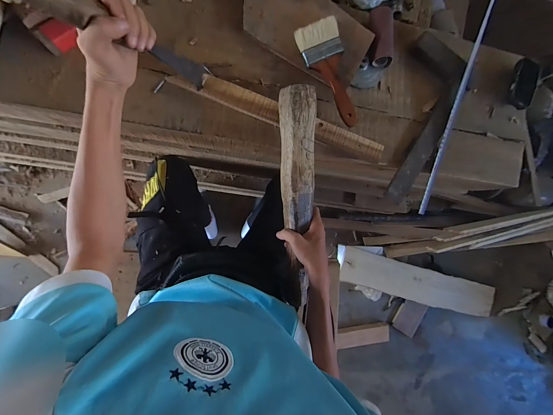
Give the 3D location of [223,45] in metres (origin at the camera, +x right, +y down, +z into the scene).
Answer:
(-0.093, -0.287, 0.444)

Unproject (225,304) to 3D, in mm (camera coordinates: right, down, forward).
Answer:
(-68, 128, 332)

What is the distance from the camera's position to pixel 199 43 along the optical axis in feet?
1.444

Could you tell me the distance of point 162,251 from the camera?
489 millimetres

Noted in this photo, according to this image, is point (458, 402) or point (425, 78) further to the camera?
point (458, 402)

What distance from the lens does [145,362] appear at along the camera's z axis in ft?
0.644

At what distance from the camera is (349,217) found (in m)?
1.024

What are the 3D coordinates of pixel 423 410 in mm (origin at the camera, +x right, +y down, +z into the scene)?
(670, 926, 1150)

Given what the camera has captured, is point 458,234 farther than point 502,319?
No

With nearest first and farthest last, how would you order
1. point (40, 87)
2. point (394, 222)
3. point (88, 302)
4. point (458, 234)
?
point (88, 302) → point (40, 87) → point (458, 234) → point (394, 222)

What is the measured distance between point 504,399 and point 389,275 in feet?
2.808

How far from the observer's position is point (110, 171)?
0.310 m

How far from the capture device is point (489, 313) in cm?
119.8

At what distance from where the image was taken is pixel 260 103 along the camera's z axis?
1.435 ft

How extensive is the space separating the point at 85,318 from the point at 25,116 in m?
0.468

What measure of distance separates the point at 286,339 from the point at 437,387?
134.1cm

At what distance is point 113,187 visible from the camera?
31.3 centimetres

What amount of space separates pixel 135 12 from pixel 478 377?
5.743ft

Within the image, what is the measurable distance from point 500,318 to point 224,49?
1605mm

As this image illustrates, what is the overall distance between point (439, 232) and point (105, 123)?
104.6 cm

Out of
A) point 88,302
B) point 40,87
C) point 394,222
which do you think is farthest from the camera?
point 394,222

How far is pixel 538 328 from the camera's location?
1.206m

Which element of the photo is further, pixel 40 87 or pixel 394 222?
pixel 394 222
